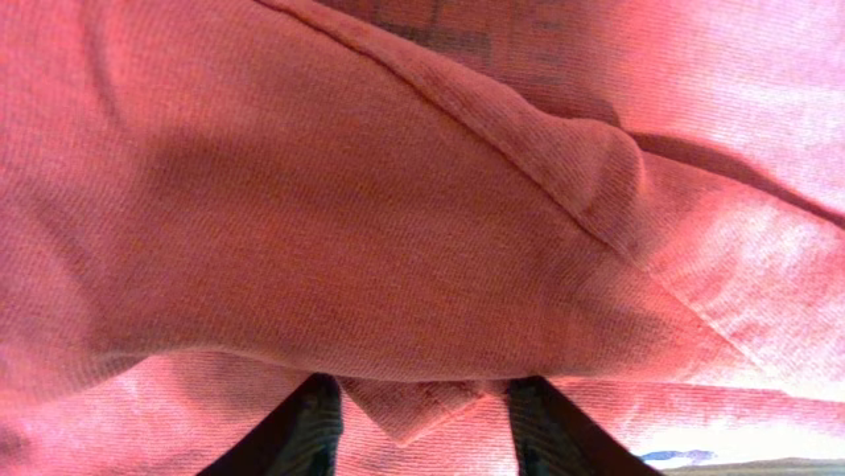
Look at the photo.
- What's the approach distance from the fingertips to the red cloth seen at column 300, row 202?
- 0.006 metres.
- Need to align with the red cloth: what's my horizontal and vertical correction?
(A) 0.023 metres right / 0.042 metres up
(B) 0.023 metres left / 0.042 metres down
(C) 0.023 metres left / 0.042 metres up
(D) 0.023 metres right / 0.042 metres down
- C
